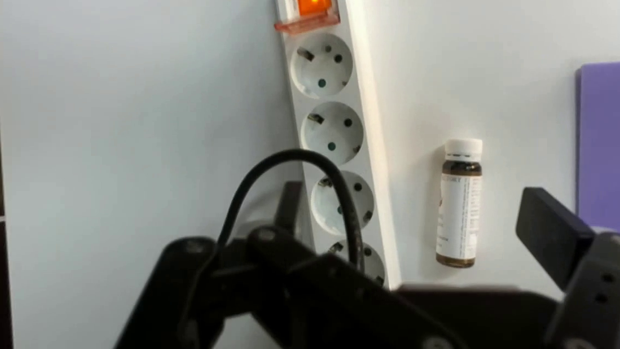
Prompt: Would a ruler show the small bottle as wider than 3.9 centimetres? Yes or no?
Response: no

